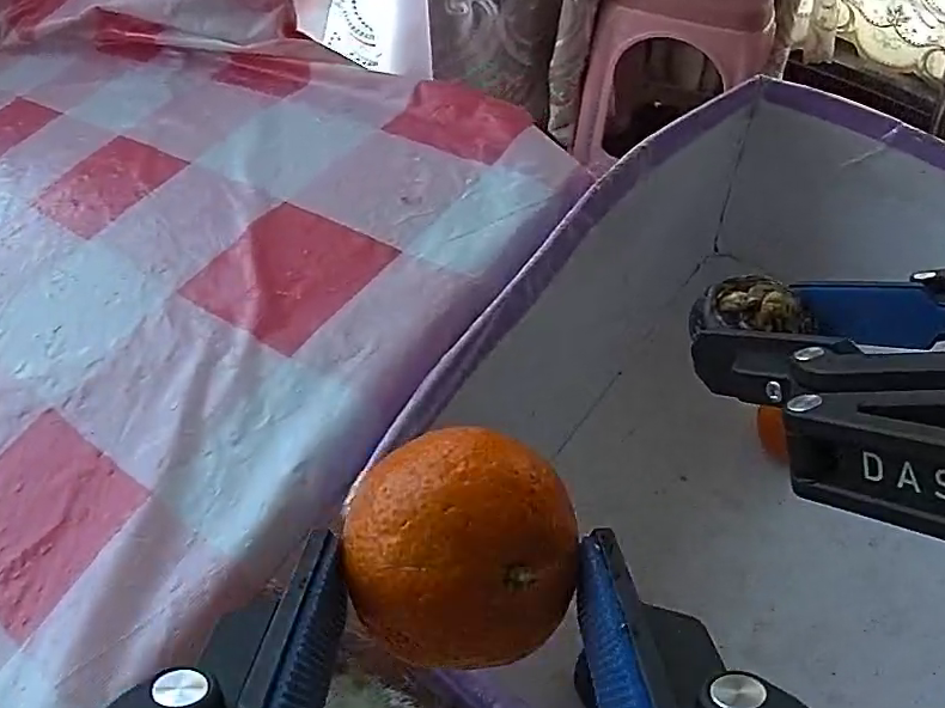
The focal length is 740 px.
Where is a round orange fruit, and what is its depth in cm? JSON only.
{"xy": [458, 529], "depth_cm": 11.0}
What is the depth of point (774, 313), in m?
0.196
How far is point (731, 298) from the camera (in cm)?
20.1
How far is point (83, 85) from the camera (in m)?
0.343
